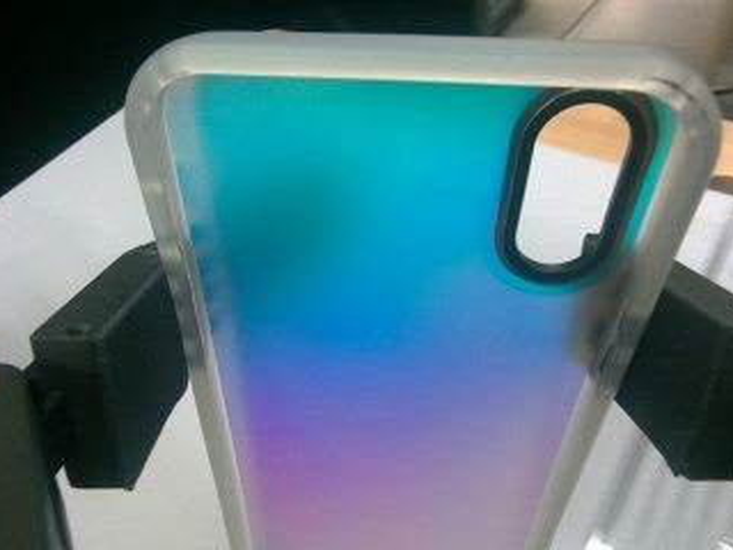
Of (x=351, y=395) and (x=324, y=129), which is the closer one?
(x=324, y=129)

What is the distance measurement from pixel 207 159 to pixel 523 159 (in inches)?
1.75

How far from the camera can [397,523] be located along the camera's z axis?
4.62 inches

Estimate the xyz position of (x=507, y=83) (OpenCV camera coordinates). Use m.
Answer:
(0.018, -0.025, 0.065)

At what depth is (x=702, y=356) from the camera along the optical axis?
0.075 metres

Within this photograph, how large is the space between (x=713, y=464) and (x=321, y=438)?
0.066 meters

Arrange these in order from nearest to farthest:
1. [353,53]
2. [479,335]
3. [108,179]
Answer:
1. [353,53]
2. [479,335]
3. [108,179]

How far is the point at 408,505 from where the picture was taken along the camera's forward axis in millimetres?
112

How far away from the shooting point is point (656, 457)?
0.238 meters

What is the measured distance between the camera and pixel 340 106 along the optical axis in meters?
0.067

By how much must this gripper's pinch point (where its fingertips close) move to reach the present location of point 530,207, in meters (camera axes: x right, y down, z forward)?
(0.109, -0.053, 0.238)

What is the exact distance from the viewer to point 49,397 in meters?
0.068

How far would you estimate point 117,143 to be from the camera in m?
0.502

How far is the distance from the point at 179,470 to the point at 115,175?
0.312m

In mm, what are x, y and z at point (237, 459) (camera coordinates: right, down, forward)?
(-27, 39, 103)

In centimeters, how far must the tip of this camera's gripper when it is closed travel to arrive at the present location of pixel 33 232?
45.1

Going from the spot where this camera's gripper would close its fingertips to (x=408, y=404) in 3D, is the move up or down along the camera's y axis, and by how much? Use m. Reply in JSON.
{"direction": "down", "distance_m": 0.018}

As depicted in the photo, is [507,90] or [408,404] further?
[408,404]

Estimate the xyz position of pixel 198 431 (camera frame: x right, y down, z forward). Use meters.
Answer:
(-0.100, 0.093, 0.291)

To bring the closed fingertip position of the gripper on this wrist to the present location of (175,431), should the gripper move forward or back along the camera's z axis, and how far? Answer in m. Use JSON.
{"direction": "forward", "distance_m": 0.181}

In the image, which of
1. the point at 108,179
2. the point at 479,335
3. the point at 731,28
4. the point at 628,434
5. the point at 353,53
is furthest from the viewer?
the point at 731,28

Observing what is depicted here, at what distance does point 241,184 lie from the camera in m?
0.073

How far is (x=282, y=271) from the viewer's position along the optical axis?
3.16 inches

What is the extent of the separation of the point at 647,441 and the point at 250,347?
23.0 centimetres

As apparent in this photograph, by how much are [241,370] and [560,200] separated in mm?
309

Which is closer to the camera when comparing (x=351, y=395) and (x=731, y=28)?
(x=351, y=395)

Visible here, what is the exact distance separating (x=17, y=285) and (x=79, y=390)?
1.358 feet
